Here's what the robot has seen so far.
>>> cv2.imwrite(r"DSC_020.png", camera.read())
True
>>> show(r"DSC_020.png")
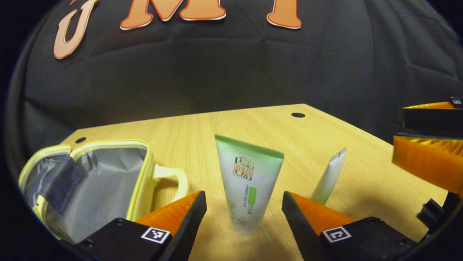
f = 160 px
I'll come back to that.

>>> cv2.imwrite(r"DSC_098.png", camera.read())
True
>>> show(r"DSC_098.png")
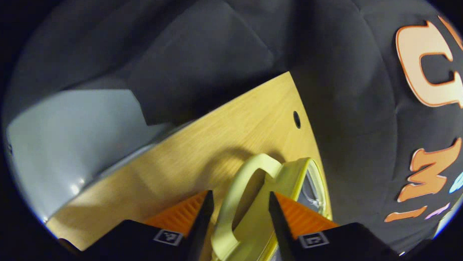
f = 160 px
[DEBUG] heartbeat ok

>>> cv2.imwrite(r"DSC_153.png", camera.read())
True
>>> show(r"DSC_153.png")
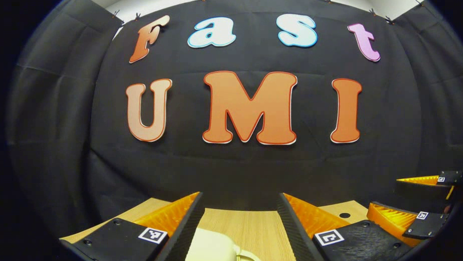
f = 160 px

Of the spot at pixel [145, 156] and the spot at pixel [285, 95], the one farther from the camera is the spot at pixel [145, 156].
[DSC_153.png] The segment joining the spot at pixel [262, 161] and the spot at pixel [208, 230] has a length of 0.423 meters.
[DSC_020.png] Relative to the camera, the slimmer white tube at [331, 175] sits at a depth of 0.145 meters.
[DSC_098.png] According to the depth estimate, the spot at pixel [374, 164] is 0.458 meters from the camera.
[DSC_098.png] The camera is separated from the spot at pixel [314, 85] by 0.490 meters.
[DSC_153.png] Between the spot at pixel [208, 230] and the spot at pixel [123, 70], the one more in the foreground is the spot at pixel [208, 230].
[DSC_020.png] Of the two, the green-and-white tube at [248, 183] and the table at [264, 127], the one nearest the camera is the green-and-white tube.
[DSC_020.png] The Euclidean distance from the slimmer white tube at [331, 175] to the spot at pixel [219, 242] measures 0.171 meters.
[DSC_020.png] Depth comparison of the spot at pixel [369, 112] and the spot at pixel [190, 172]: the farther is the spot at pixel [369, 112].
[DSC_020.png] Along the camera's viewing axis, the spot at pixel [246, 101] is 0.651 meters out.
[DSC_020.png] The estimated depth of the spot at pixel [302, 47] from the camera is 0.558 meters.
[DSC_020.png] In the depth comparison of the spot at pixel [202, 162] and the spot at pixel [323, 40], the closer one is the spot at pixel [202, 162].
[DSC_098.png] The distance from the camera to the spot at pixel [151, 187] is 0.112 meters.
